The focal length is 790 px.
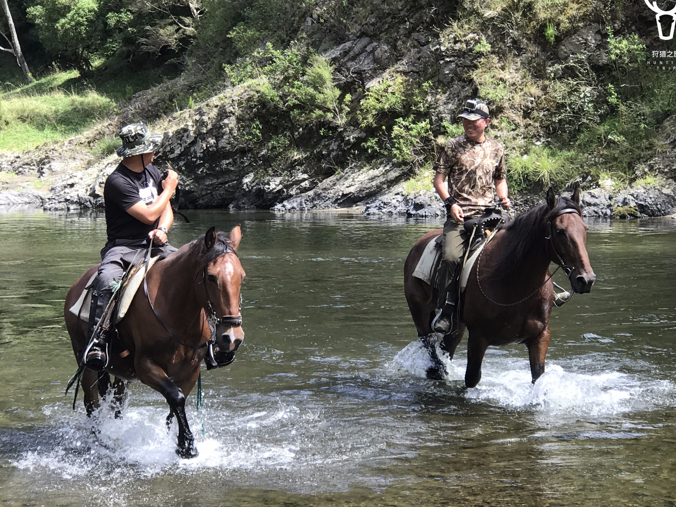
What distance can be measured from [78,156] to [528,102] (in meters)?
26.3

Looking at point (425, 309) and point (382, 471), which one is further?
point (425, 309)

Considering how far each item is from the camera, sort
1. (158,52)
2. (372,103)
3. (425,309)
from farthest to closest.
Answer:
(158,52)
(372,103)
(425,309)

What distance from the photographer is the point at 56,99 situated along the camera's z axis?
53335mm

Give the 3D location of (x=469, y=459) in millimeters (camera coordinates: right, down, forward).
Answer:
(951, 1494, 5727)

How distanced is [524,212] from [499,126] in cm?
2287

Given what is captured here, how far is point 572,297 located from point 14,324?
8707mm

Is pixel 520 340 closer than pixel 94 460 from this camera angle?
No

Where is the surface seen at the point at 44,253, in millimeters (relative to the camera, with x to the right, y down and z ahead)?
(-7136, 9, 19254)

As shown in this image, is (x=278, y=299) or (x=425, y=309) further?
(x=278, y=299)

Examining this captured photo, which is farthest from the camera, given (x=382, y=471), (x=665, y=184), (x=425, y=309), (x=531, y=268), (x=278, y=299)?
(x=665, y=184)

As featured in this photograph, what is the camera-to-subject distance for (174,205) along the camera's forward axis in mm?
6742

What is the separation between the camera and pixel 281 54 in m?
36.1

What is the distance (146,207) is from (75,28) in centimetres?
5333

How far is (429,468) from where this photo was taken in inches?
220

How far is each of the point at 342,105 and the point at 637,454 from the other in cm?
2910

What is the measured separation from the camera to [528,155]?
28108mm

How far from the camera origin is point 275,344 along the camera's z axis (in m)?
9.95

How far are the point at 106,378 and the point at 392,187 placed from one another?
24256mm

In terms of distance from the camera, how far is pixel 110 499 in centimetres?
514

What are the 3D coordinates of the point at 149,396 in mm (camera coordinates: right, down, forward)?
(-1863, 1412, 7813)

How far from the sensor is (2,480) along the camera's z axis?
555 centimetres

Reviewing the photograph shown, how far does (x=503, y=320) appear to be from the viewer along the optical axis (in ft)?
23.6
